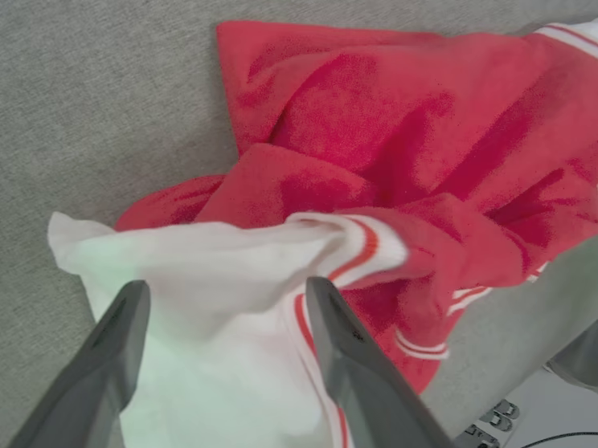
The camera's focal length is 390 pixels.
Distance of the surface at column 149, row 28 from the lens? (Unit: centimeters)
Answer:
16.4 centimetres
Distance of the surface at column 444, row 404 from the lens? (Unit: centimeters)
Answer:
27.4 centimetres
Distance of the surface at column 237, row 175 from the lens? (Unit: centimeters)
Answer:
14.7 centimetres
Distance of the surface at column 317, row 415 from the lens? (Unit: centimeters)
Answer:
13.1 centimetres
Distance of the surface at column 261, row 177 from the lens? (Unit: centimeters)
Answer:
14.6 centimetres
Distance of the surface at column 333, row 61 from the lens? (Unit: centimeters)
Answer:
16.5 centimetres
camera to the surface at column 374, row 4 distance pls
(Unit: centimeters)
Answer:
21.1 centimetres
Now find how far the surface at column 333, row 61 is from the surface at column 149, row 28. (Unit: centimeters)
Answer:
7.9 centimetres
